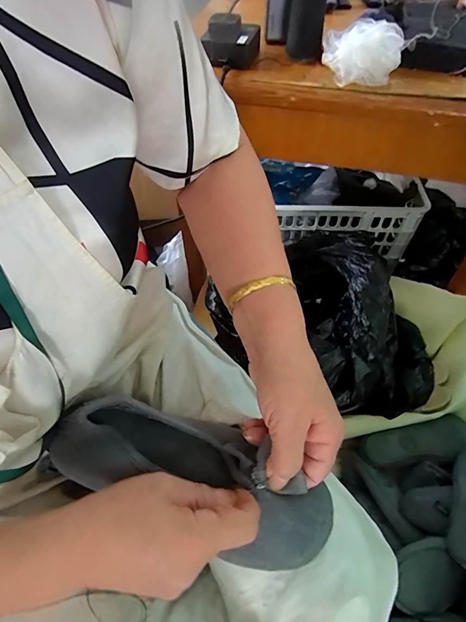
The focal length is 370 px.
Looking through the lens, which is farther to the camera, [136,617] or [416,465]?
[416,465]

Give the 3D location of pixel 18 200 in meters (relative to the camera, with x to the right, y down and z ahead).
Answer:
(-0.103, -0.053, 0.179)

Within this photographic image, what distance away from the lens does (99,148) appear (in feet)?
0.692

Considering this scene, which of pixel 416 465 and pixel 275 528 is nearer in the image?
pixel 275 528

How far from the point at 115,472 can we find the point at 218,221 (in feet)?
0.739

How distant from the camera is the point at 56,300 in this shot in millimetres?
225

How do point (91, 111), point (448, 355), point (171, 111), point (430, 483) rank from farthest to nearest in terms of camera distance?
point (448, 355)
point (430, 483)
point (171, 111)
point (91, 111)

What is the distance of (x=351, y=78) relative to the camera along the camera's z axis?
19.01 inches

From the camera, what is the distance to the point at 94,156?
0.211 meters

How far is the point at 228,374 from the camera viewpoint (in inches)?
15.70

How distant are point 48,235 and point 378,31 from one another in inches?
19.38

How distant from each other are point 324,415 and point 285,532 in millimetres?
92

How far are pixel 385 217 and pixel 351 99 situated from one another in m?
0.410

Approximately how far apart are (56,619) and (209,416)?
0.183m

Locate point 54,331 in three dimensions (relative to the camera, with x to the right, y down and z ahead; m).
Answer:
(-0.114, 0.013, 0.238)

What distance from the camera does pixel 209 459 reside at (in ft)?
1.060

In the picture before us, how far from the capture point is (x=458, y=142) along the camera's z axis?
0.499 metres

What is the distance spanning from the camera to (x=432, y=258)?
0.905 m

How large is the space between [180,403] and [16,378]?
0.168m

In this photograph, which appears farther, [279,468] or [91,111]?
[279,468]

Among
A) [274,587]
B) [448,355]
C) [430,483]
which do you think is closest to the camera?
[274,587]

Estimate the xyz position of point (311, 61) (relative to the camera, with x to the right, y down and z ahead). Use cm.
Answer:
(11.2, -35.6, 53.0)

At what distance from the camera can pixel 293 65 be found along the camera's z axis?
525 millimetres
